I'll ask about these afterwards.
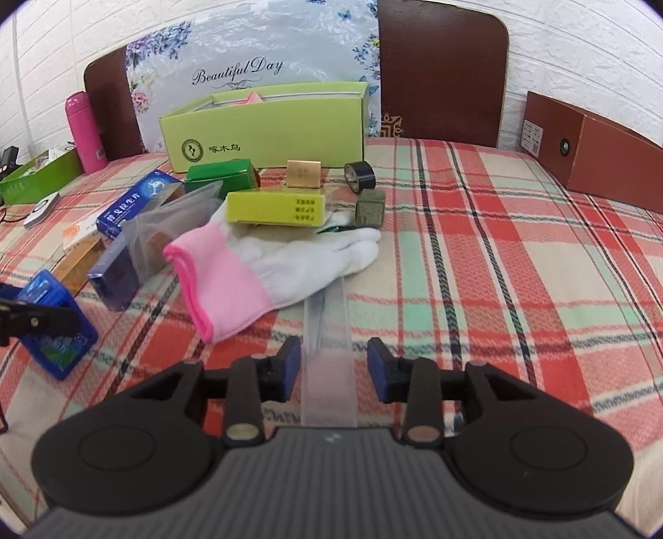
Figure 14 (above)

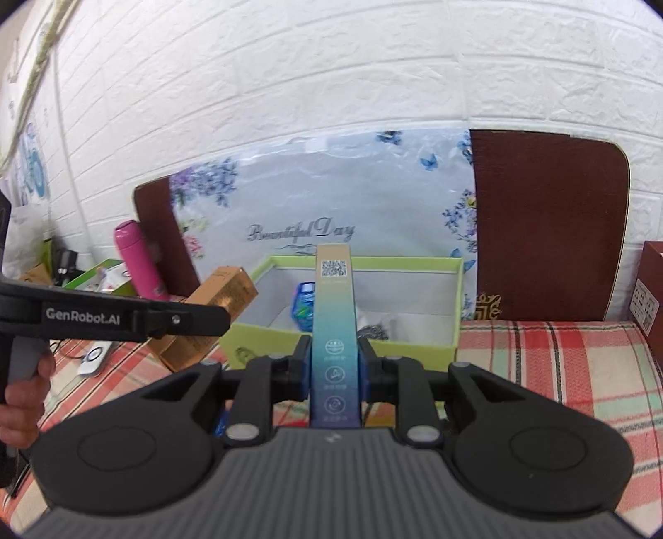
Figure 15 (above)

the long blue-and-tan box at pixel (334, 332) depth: 5.2 in
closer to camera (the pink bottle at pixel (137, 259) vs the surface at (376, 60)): the surface at (376, 60)
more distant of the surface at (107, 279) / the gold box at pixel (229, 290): the surface at (107, 279)
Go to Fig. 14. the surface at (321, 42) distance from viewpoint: 15.3 in
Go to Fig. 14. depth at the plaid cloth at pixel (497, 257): 9.3 in
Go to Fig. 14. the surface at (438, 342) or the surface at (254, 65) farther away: the surface at (254, 65)
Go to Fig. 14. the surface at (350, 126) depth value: 12.9 in
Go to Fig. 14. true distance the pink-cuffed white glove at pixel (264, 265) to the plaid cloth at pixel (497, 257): 7.5 in
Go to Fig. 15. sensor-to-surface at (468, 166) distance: 12.1 in
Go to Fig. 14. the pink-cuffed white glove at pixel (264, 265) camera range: 7.6 in
